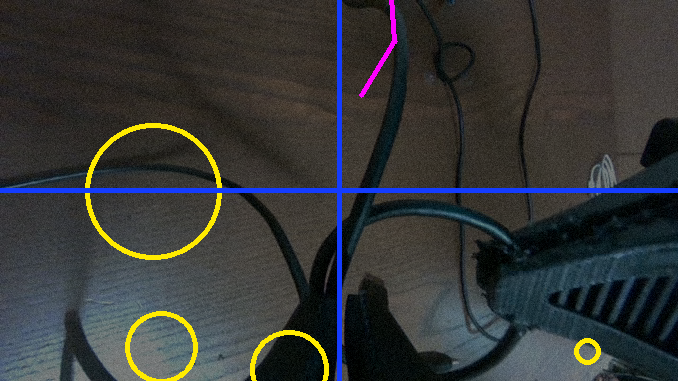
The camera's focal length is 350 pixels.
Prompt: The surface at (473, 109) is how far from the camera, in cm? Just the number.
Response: 40.0

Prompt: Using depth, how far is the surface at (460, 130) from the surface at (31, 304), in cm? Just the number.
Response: 38.1

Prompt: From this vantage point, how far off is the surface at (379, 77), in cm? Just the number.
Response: 31.8

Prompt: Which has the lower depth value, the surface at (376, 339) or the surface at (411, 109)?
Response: surface at (376, 339)

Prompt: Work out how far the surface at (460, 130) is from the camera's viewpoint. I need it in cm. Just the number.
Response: 38.3

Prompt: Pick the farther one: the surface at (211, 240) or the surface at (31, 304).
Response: surface at (211, 240)

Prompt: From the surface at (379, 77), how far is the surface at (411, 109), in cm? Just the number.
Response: 4.7

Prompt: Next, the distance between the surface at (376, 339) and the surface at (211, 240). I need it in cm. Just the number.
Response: 19.2

